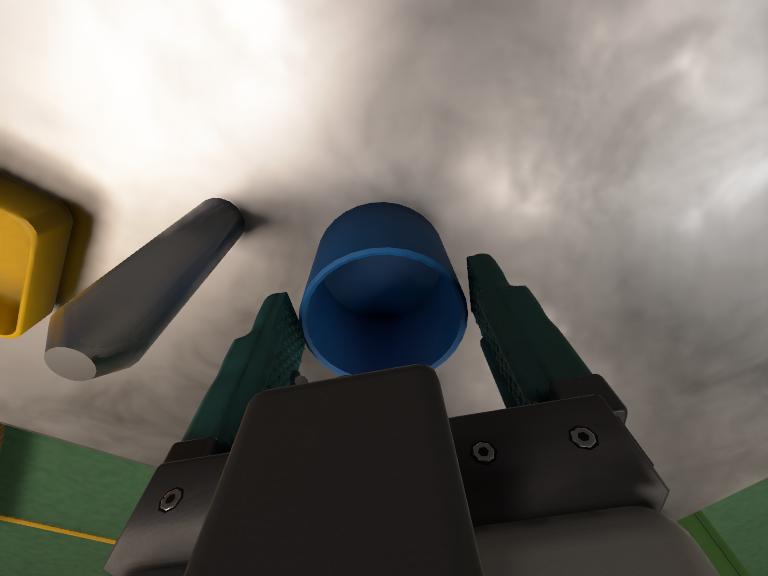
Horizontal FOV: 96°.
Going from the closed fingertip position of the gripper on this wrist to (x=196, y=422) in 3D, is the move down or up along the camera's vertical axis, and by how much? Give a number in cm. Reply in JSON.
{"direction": "down", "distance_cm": 3.2}

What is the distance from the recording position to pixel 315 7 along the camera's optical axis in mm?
136

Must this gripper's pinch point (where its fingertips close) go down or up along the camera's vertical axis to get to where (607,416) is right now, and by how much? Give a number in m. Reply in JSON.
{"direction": "down", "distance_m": 0.018}

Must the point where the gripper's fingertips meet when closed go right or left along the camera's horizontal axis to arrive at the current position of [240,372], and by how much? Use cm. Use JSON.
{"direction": "left", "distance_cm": 4.5}

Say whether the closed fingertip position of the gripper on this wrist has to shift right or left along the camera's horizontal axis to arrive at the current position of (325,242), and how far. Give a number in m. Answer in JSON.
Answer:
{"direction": "left", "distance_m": 0.026}

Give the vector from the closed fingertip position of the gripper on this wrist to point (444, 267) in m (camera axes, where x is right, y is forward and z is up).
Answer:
(0.025, -0.023, 0.013)

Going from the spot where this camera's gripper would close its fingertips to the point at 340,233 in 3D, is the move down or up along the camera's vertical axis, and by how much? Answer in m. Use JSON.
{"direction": "up", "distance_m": 0.030}

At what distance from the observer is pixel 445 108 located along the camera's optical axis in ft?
0.510

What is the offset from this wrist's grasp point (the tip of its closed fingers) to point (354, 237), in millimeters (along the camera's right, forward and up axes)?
(-11, -15, 26)

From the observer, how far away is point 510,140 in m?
0.163

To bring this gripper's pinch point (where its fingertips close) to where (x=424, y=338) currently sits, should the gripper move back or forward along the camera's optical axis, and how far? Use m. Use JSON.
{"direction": "forward", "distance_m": 0.021}

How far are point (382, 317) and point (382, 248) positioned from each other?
0.085 metres

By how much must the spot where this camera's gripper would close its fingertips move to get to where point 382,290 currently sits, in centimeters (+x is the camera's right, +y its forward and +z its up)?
(0.0, 4.1, 0.4)

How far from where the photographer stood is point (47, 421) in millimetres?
254

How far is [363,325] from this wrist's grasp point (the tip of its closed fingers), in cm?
4.5

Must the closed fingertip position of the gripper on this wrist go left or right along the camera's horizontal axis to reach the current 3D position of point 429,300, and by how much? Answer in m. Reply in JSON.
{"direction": "right", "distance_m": 0.027}

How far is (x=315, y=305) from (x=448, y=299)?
0.065m

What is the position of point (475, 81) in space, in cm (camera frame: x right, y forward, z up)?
(4.0, 15.0, 8.9)

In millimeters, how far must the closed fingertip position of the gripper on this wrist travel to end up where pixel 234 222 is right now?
81

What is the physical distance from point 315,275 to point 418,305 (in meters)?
0.084
